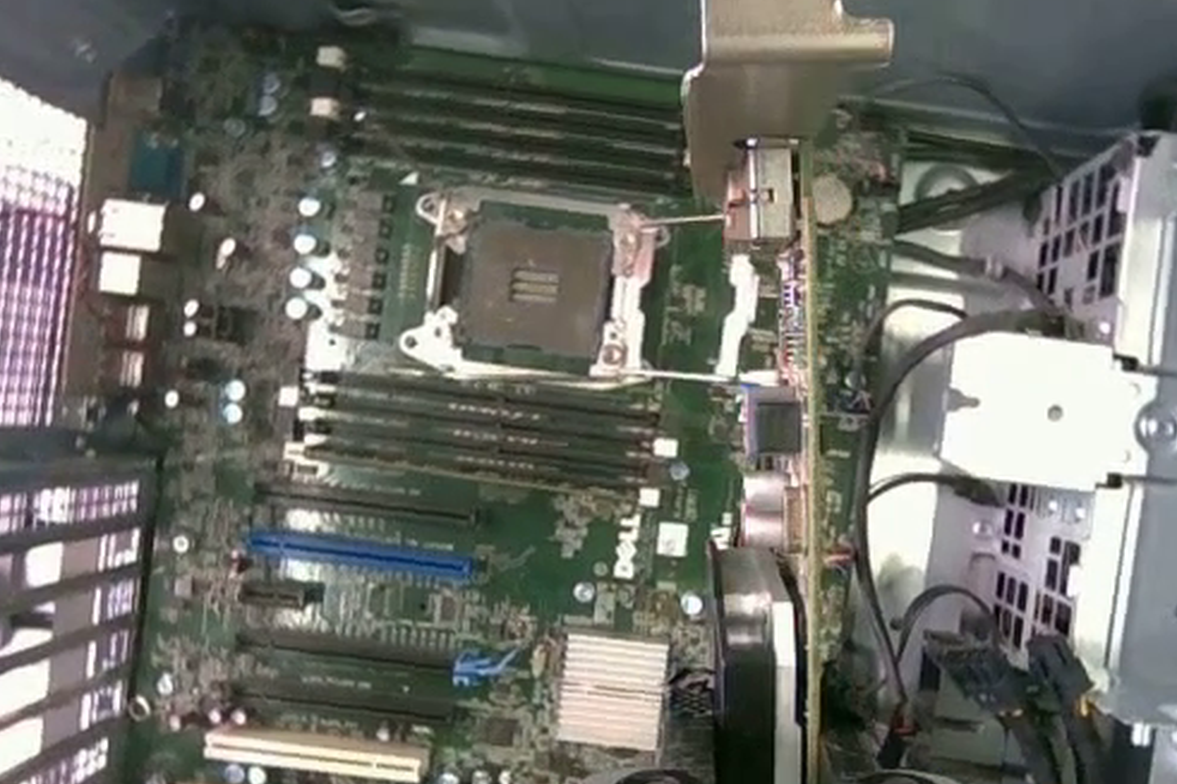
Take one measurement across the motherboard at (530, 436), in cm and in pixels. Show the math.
Actual size ≈ 28.9 cm
Edges: (144, 426), (853, 446)
Size in pixels = √((853 − 144)² + (446 − 426)²) = 709 px
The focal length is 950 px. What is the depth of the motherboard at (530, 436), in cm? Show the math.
Distance from the camera = focal length × actual size / size in pixels = 950 × 28.9 / 709 = 38.7 cm
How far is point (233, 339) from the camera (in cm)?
38.1
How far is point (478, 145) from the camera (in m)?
0.382
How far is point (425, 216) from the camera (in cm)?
38.2
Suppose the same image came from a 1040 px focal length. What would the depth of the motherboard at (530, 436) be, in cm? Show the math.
Distance from the camera = focal length × actual size / size in pixels = 1040 × 28.9 / 709 = 42.4 cm
